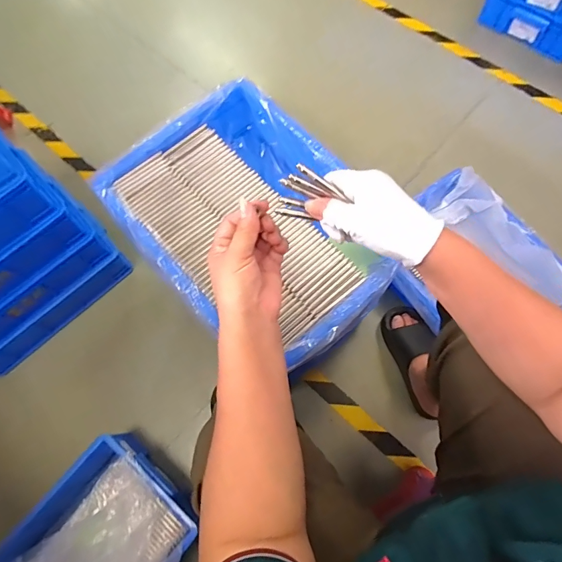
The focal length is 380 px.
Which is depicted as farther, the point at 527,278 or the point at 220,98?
the point at 527,278

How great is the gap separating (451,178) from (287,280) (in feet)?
1.84

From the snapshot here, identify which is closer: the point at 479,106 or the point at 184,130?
the point at 184,130

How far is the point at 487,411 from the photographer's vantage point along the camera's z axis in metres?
0.47

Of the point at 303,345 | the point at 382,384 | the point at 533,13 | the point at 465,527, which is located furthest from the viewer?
the point at 533,13

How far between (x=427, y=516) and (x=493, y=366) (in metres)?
0.17

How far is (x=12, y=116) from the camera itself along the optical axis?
43.72 inches

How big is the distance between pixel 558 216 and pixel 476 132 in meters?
0.36

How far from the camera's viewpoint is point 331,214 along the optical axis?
1.180 feet

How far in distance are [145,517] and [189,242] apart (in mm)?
507

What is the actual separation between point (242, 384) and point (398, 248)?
18.5 centimetres

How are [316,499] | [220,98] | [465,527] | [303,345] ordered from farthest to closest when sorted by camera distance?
[220,98], [303,345], [316,499], [465,527]

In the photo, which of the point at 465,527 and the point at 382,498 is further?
the point at 382,498

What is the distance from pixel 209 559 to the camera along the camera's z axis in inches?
12.52

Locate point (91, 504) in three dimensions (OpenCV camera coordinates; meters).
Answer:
(-0.338, 0.398, 0.684)

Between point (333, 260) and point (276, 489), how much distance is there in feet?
1.01

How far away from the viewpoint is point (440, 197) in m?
0.90

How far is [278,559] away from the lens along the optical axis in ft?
1.02

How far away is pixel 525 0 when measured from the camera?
3.442 ft

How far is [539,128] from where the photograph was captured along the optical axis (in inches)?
43.25

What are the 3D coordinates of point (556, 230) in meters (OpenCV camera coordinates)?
(0.857, -0.156, 1.181)

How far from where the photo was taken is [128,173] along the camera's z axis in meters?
0.59

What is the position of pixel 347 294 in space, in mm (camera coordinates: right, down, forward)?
(91, 18, 520)
